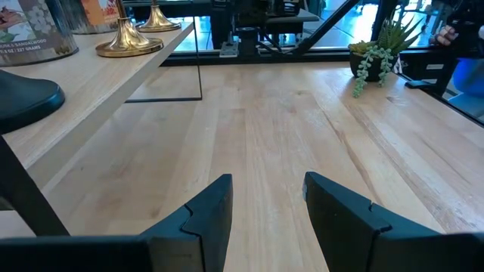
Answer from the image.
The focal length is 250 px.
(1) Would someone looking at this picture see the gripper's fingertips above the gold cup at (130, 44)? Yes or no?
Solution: No.
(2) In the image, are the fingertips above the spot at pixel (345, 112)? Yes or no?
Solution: No.
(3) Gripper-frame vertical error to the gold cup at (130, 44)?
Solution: Go 6.0 cm up.
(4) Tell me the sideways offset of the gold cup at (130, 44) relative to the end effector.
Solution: It's 12.2 cm to the left.
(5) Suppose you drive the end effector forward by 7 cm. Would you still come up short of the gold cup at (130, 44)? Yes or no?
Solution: yes
